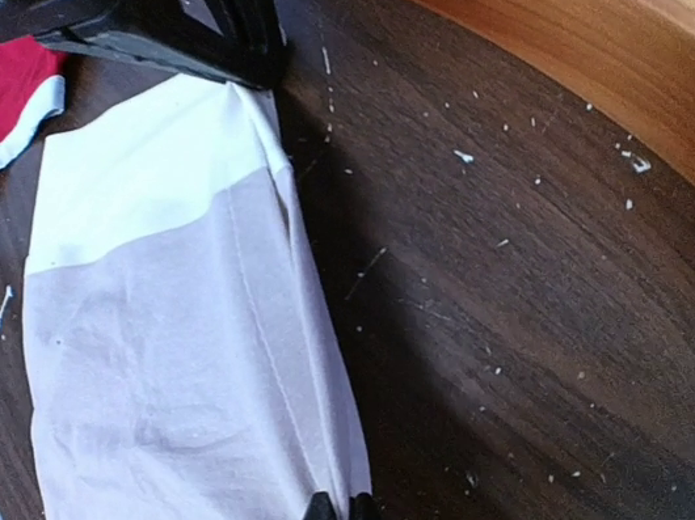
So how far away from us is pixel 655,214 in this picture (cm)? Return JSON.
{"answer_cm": 10.1}
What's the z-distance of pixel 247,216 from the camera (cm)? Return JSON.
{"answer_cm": 13.8}
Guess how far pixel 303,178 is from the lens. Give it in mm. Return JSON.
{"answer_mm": 139}
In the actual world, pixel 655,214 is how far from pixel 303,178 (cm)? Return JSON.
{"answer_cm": 10.5}
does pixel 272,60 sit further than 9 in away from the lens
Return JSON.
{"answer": false}
